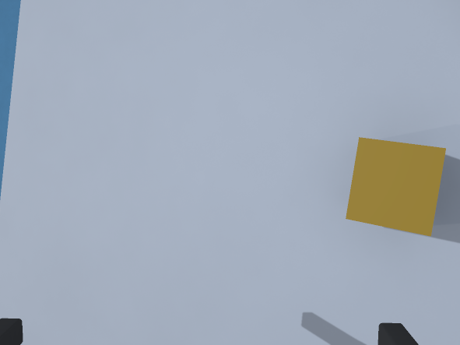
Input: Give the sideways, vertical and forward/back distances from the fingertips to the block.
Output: right 8.0 cm, up 3.4 cm, forward 5.9 cm
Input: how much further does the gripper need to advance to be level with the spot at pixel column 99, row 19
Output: 17.4 cm
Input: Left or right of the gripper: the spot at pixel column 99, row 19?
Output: left
